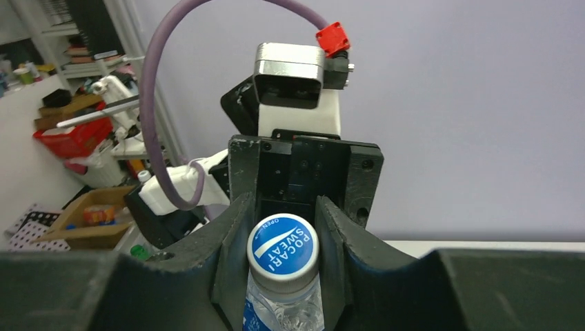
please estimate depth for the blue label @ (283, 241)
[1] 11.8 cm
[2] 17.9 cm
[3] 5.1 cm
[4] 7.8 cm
[1]
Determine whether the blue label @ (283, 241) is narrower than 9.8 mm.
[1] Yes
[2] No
[2]
